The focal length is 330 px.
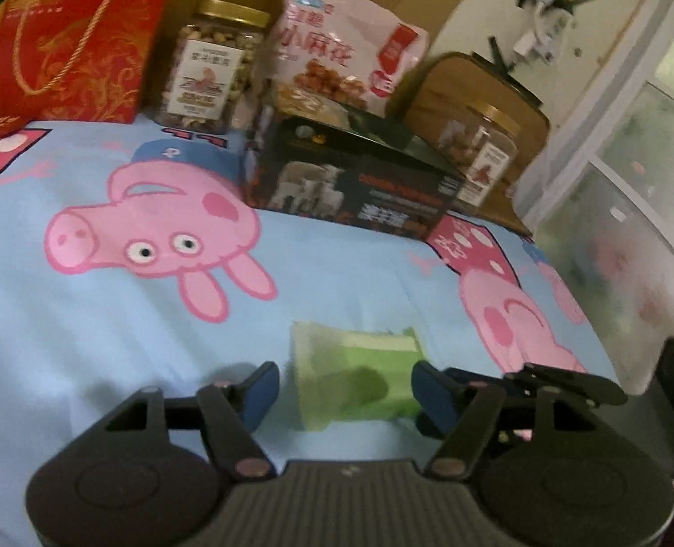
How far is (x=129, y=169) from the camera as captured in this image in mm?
222

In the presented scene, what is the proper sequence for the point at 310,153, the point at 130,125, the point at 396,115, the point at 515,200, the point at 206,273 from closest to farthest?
the point at 206,273 < the point at 310,153 < the point at 130,125 < the point at 396,115 < the point at 515,200

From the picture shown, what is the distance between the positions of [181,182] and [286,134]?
3.71 inches

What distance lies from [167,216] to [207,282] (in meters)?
0.065

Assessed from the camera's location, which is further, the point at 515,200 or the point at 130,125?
the point at 515,200

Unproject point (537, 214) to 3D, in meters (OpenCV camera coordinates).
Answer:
(0.461, -0.142, 0.656)

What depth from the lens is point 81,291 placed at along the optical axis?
136 mm

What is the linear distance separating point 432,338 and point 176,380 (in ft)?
0.582

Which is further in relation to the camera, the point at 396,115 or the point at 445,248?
the point at 396,115

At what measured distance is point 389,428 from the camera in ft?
0.534

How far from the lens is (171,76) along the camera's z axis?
0.271m

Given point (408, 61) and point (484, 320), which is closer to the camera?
point (484, 320)

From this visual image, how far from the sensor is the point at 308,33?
1.059 feet

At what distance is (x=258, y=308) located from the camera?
18.7cm

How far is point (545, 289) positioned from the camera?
0.432 m

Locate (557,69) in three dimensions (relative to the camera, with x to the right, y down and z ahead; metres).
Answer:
(0.450, -0.436, 0.474)

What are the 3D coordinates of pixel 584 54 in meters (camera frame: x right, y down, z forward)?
(0.528, -0.491, 0.443)

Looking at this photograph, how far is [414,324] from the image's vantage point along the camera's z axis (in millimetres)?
237

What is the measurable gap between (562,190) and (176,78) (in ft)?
2.451

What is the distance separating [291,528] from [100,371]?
12.5 cm

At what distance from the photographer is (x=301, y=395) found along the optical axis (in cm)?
15.1

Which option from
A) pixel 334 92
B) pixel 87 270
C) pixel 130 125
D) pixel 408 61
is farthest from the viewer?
pixel 408 61

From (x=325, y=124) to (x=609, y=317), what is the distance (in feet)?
2.156
